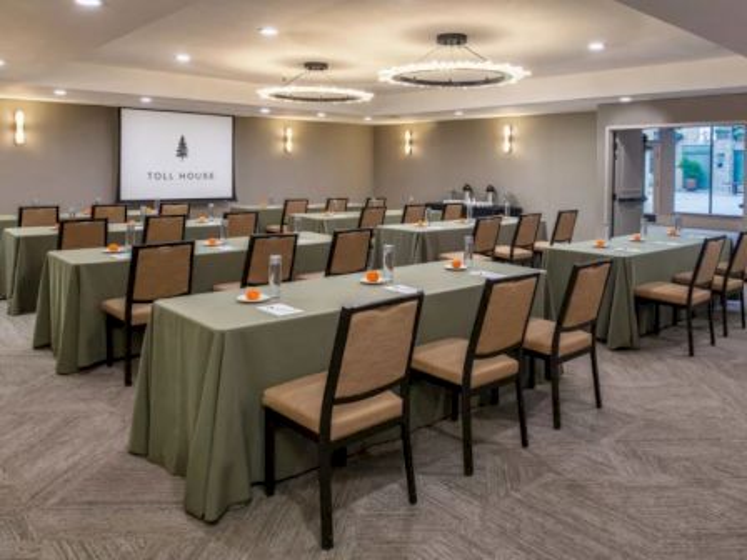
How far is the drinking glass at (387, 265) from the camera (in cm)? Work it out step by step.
Opposite edges: (388, 244), (388, 282)
Actual size: about 22.5 cm
Size in the image = 282 - 244 = 38 px
Focal length: about 690 px
Depth = focal length * actual size / size in the image = 690 * 22.5 / 38 = 408.6 cm
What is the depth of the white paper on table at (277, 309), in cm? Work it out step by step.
Opposite edges: (258, 309), (301, 309)
Actual size: about 20.7 cm
Size in the image = 301 - 258 = 43 px
Depth = focal length * actual size / size in the image = 690 * 20.7 / 43 = 332.2 cm
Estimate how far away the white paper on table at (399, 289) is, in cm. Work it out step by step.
Opposite edges: (384, 286), (417, 292)
Actual size: about 19.1 cm
Size in the image = sqrt((417 - 384)^2 + (292 - 286)^2) = 34 px
Depth = focal length * actual size / size in the image = 690 * 19.1 / 34 = 387.6 cm
